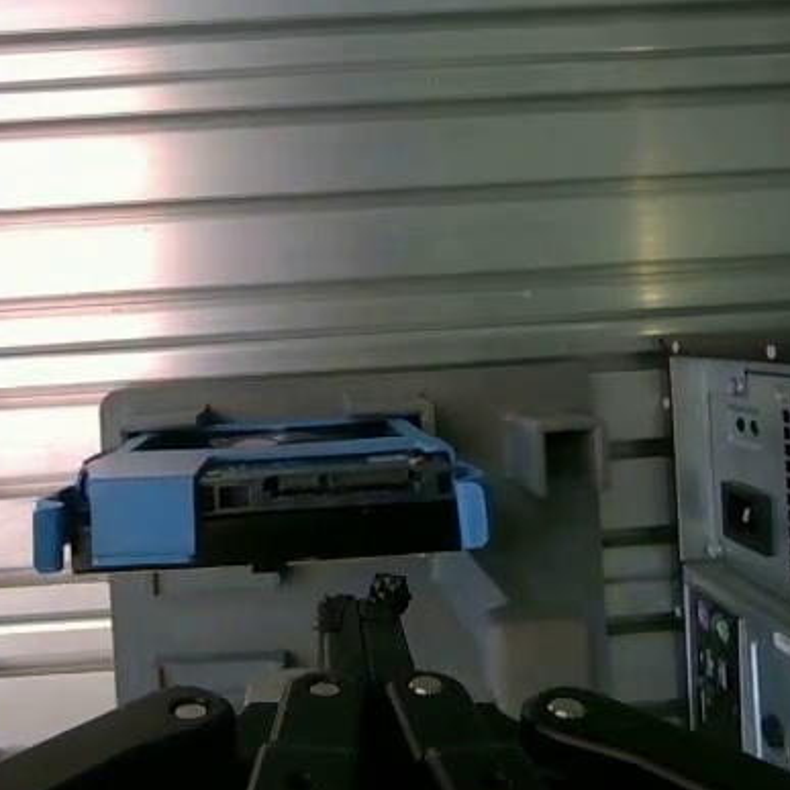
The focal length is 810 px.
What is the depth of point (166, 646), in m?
0.348
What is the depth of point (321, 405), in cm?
35.5
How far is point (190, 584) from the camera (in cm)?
34.5
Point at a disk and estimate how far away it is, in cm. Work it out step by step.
Pixel: (260, 501)
Edge pixels: (37, 504), (486, 488)
Size in the image = sqrt((486 - 37)^2 + (504 - 488)^2) = 449 px
True size ≈ 11.1 cm
Depth = focal length * true size / size in the image = 810 * 11.1 / 449 = 20.0 cm
